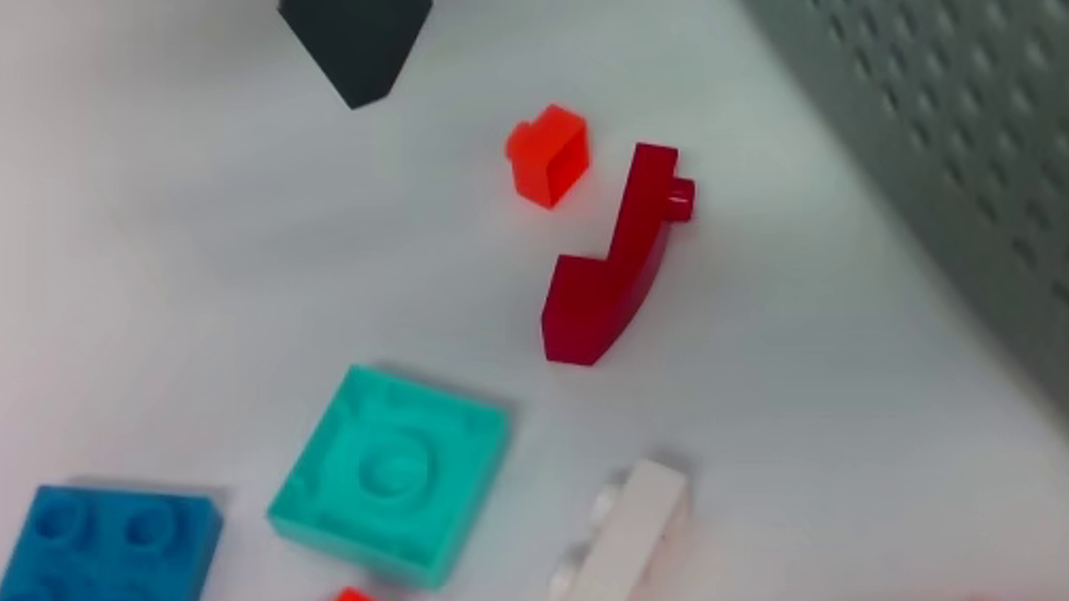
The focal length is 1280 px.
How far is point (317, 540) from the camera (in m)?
0.226
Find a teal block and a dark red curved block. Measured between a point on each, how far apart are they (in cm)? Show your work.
Teal block: pixel (392, 474), depth ≈ 22.9 cm
Dark red curved block: pixel (596, 294), depth ≈ 24.7 cm
Gap in the image plane ≈ 4.6 cm
Depth gap = 24.7 − 22.9 = 1.8 cm
Straight-line distance = √(gap in the image plane² + depth gap²) = √(4.6² + 1.8²) = 4.9 cm
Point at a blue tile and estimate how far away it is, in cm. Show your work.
Location: (105, 578)
Opposite edges: (6, 569), (203, 582)
Span in pixels = √((203 − 6)² + (582 − 569)²) = 197 px
Physical span ≈ 3.3 cm
Depth = focal length × physical span / span in pixels = 1280 × 3.3 / 197 = 21.4 cm
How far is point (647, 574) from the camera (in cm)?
21.8
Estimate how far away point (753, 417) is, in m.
0.245
